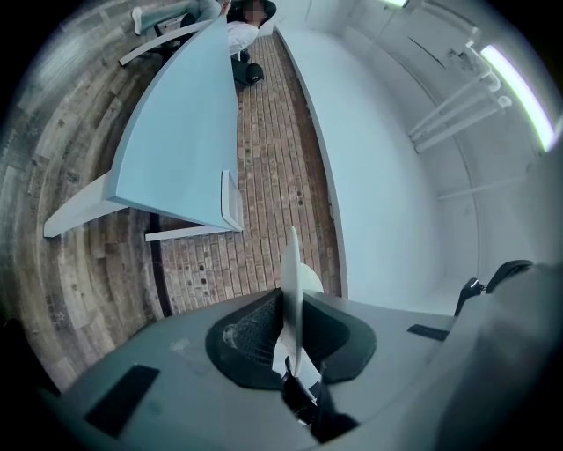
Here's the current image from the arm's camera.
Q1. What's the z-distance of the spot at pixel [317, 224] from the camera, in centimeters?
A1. 100.4 cm

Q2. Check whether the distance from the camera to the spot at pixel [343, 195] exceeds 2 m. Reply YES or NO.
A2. NO

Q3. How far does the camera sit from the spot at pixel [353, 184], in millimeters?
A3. 919 mm

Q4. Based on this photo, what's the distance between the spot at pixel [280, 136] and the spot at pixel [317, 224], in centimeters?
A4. 80.3 cm

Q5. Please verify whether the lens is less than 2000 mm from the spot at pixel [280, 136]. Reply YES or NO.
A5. YES

